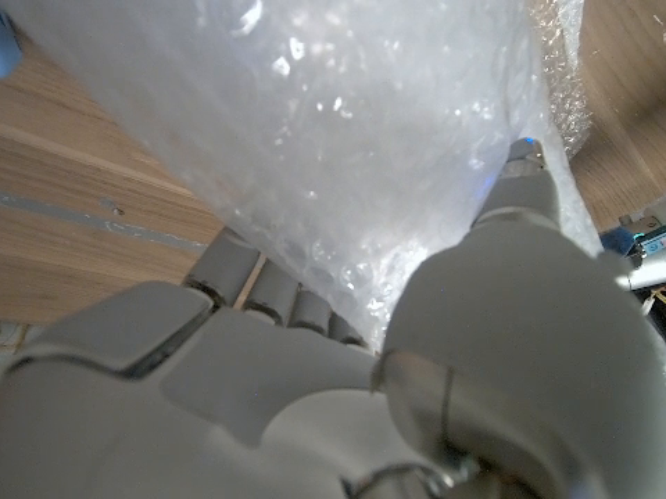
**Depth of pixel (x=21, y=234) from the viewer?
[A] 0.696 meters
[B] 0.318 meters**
B

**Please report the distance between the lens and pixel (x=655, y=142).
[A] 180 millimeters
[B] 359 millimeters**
B

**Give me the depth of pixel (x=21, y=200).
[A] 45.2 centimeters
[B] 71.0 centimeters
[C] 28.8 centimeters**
C

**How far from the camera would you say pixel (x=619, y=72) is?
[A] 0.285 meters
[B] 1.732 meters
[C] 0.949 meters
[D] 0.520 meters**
A

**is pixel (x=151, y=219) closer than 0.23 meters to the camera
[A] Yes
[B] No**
B

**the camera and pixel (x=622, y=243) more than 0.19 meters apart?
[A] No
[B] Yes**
B

